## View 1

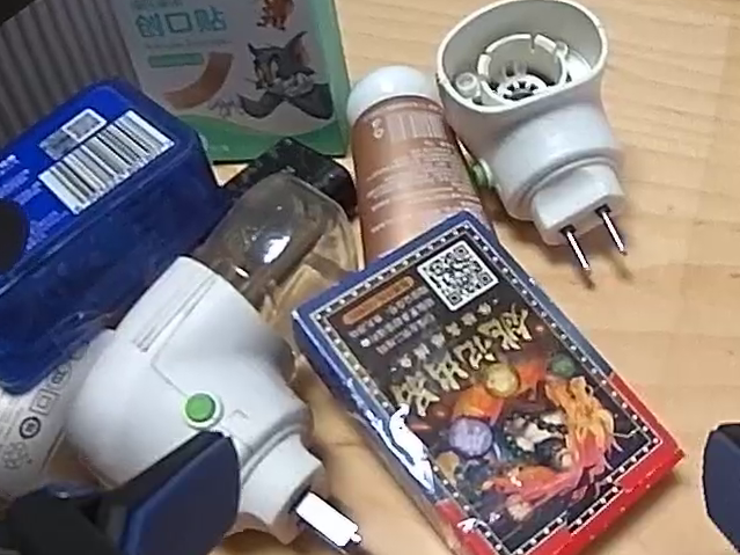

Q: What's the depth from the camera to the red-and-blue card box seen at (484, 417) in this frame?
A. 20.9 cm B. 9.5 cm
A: A
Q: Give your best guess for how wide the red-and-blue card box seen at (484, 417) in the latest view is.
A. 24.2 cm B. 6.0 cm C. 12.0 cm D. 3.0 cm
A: B
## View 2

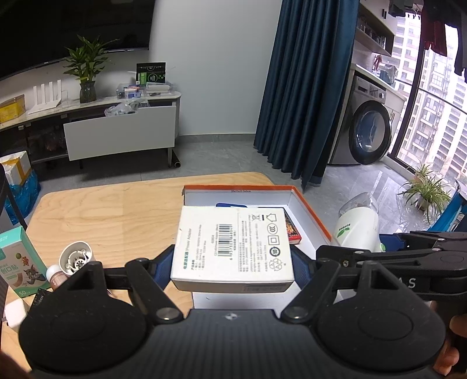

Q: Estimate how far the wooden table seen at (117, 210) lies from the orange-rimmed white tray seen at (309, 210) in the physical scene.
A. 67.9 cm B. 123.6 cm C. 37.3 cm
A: C
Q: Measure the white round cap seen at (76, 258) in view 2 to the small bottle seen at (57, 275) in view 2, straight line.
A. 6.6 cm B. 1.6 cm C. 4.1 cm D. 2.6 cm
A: C
